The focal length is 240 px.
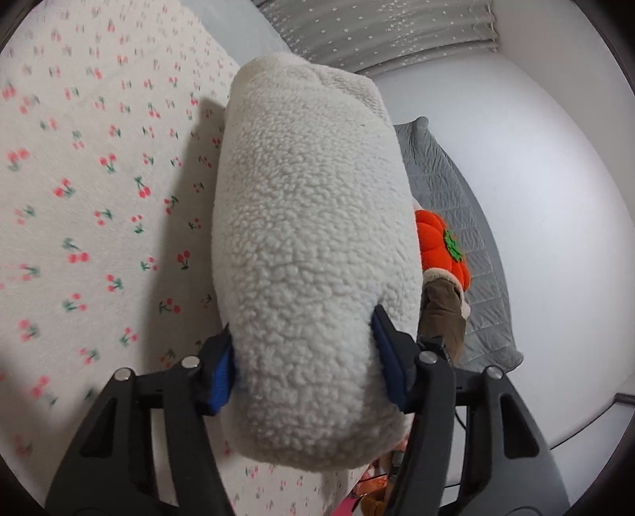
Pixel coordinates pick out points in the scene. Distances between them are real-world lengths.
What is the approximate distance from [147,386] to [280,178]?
0.340 feet

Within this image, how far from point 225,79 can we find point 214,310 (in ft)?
1.08

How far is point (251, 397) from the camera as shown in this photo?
0.262 feet

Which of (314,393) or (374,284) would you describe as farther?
(374,284)

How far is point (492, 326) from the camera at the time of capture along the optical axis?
920mm

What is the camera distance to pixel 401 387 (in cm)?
6.6

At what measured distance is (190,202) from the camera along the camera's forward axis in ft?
0.57

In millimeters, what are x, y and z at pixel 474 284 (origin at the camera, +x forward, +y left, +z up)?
(1056, -869, -165)

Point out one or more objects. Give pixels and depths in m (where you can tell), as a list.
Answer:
- grey quilted cover [456,218]: 1.199 m
- cherry-print bed sheet [99,178]
- thick white fleece garment [313,237]: 0.098 m
- orange plush pumpkin [441,246]: 0.743 m

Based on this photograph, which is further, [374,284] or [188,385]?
[374,284]

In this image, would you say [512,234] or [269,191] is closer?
[269,191]

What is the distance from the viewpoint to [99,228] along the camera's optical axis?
0.317 ft

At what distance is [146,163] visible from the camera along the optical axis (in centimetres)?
13.4

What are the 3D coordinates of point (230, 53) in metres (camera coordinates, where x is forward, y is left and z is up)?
(0.326, 0.144, 0.371)

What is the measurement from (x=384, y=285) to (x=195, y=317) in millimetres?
123

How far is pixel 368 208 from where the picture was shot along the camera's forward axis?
11.0 cm

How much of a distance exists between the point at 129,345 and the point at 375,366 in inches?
4.85

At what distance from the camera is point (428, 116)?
1581mm
